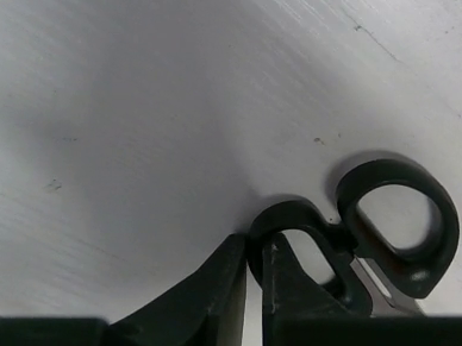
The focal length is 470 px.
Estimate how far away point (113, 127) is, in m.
0.118
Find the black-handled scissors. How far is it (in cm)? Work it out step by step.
Position in the image: (380, 277)
Edge pixels: (249, 237), (459, 237)
Span in the image = 459 - 249 = 210 px
Physical span ≈ 6.4 cm
Distance = focal length × physical span / span in the image = 470 × 6.4 / 210 = 14.3 cm
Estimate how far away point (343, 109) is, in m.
0.118
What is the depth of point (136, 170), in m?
0.127
